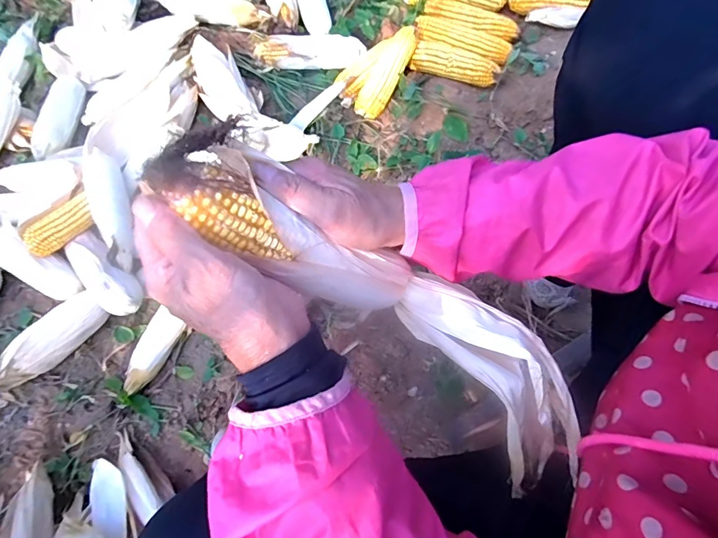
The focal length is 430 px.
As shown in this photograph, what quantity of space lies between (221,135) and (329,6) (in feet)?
2.39

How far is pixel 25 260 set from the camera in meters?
0.72

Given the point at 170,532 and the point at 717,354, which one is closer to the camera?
the point at 717,354

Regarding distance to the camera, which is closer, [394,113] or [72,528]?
[72,528]

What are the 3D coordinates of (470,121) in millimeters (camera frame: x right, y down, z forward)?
(198, -260, 759)

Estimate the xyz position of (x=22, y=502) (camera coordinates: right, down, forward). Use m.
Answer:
(-0.490, 0.340, 0.626)

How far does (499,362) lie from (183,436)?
53.6 centimetres

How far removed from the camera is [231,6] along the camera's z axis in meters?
0.82

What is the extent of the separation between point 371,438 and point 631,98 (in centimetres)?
34.5

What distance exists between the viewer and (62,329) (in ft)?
2.26

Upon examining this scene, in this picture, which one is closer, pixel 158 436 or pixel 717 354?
pixel 717 354

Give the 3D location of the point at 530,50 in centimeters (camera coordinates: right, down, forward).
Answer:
(31.5, -40.2, 79.1)

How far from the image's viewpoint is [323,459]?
229mm

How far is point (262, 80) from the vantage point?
32.59 inches

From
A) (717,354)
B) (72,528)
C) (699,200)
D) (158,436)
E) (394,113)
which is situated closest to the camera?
(717,354)

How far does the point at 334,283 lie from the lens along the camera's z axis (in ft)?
1.05

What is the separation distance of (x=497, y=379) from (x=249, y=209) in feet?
0.70

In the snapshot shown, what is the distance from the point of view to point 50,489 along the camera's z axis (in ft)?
2.15

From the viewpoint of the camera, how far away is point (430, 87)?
2.597ft

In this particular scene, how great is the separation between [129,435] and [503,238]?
651 mm

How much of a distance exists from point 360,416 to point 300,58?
73.0 cm

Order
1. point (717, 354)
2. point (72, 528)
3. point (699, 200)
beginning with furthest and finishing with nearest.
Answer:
point (72, 528), point (699, 200), point (717, 354)

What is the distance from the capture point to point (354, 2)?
825 millimetres
